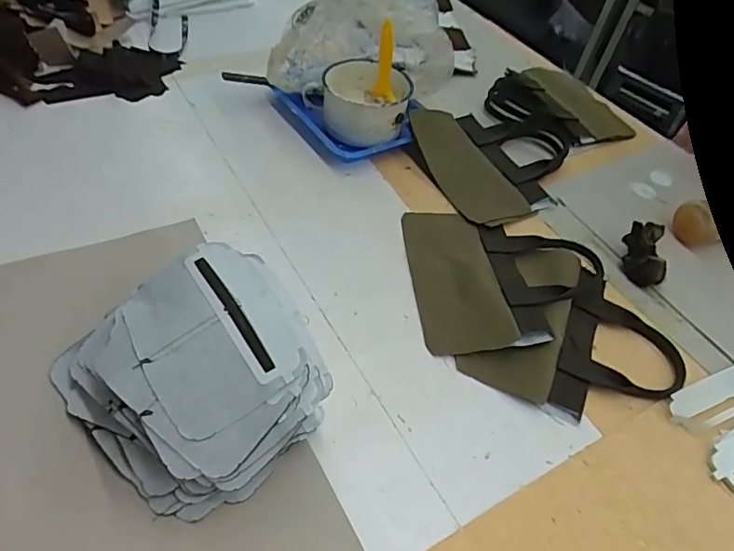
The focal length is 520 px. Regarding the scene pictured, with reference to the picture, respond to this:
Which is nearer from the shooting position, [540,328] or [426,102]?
[540,328]

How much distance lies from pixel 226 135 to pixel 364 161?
0.218 m

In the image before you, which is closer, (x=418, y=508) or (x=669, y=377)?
(x=418, y=508)

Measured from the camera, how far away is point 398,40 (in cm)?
89.1

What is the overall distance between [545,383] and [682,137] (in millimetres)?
651

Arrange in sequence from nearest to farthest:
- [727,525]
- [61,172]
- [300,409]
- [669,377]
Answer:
[300,409] → [727,525] → [669,377] → [61,172]

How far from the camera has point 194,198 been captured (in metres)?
0.824

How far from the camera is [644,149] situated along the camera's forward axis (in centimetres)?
89.7

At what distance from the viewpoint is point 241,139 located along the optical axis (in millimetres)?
800

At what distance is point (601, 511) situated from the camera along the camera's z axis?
519mm

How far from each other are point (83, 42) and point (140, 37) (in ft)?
0.315

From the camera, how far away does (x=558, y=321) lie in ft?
2.085

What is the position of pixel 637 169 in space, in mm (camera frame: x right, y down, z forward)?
(448, -175, 861)

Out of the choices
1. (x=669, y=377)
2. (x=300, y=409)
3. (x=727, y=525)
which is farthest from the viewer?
(x=669, y=377)

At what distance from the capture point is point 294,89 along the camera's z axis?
0.858 metres

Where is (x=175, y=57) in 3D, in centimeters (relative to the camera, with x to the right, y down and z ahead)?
(-34.9, -39.8, 94.7)

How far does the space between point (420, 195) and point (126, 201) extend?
1.550ft

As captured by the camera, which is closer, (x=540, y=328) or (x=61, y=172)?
(x=540, y=328)

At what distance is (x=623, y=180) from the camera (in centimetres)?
84.2

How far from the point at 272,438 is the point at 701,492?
17.40 inches

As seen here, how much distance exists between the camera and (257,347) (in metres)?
0.485

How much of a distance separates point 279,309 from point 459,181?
393 mm

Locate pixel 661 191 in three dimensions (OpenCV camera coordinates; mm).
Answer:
(477, -136, 841)
